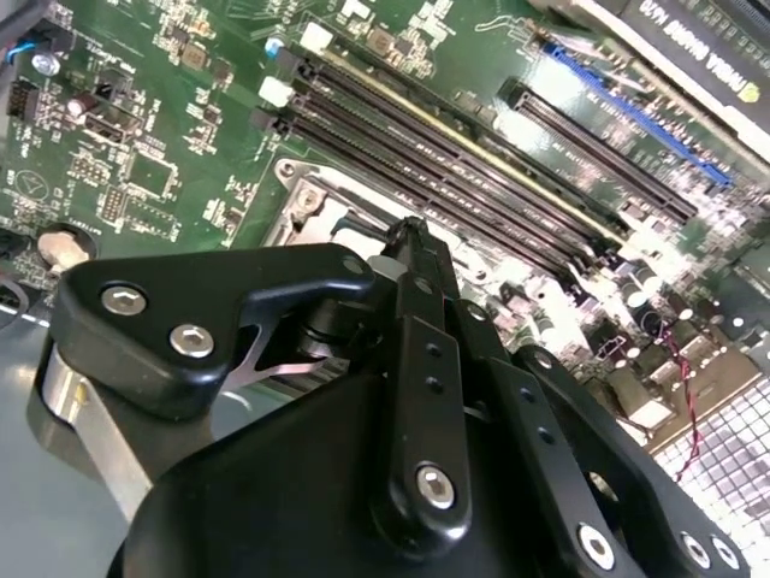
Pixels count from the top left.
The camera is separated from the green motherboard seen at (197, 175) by 19cm.
